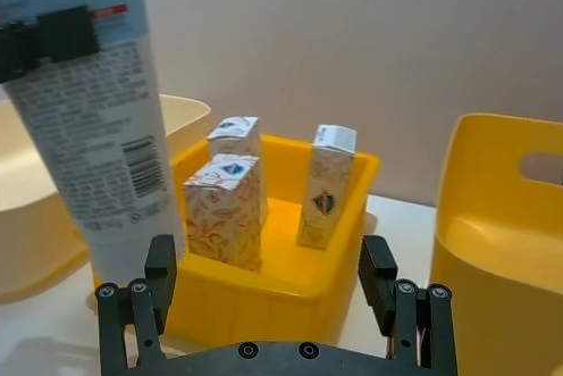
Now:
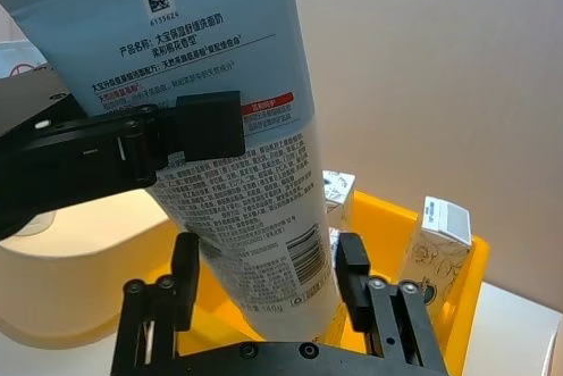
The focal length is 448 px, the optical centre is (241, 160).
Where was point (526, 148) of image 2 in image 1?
[401, 74]
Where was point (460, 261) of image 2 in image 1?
[347, 168]
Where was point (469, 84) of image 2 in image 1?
[347, 27]
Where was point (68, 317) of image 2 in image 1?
[9, 271]
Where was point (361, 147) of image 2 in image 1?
[269, 99]
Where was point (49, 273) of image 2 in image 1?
out of view
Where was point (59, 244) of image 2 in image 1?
out of view
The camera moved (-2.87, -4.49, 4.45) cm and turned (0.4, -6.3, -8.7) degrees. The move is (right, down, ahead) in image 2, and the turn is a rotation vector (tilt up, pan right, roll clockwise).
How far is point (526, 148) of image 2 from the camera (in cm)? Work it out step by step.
In image 1: (401, 74)
Lens distortion: small
With the camera's turn undone = (401, 74) rotated by (-0.4, 6.3, 8.7) degrees = (470, 103)
Disparity in x = 470 - 526 = -56 px
Pixels from centre = 470 - 241 = 229 px
Depth = (focal length * move right - pixels from centre * move ahead) / disparity = (448 * (-2.87) - 229 * 4.45) / (-56) = (-1285.76 - 1019.05) / (-56) = -2304.81 / (-56) = 41.2 cm
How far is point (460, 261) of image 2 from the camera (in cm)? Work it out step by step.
In image 1: (347, 168)
Lens distortion: small
With the camera's turn undone = (347, 168) rotated by (-0.4, 6.3, 8.7) degrees = (398, 192)
Disparity in y = 192 - 261 = -69 px
Pixels from centre = 192 - 160 = 32 px
Depth = (focal length * move down - pixels from centre * move ahead) / disparity = (448 * (-4.49) - 32 * 4.45) / (-69) = (-2011.52 - 142.4) / (-69) = -2153.92 / (-69) = 31.2 cm
